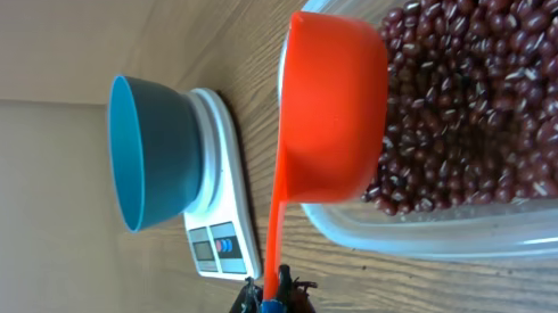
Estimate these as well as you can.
Find which of point (203,261) and point (441,273) lies farther from the camera.
point (203,261)
Compute the norm of the vector from point (203,261) to point (129,176). Report lengths in millimeters. Roughly is fine. Leave out the unit.
140
how far away is point (129,176) from the camera in this shot
Report lengths in millimeters. Roughly is fine. Leave out the unit.
463
Give the depth of point (493,293) relative to the camera. Report lengths in millimeters. Roughly is fine. Leave out the unit.
179
Please determine how far apart point (476,35) and point (142,276) are. Report lengths in millimeters. Roughly is fine. Leave out the unit.
831
Is the camera closer to point (476,35) than to point (142,276)?
Yes
the depth at point (350,11)? Report lengths in millimeters. Roughly is fine. Leave out the unit.
167
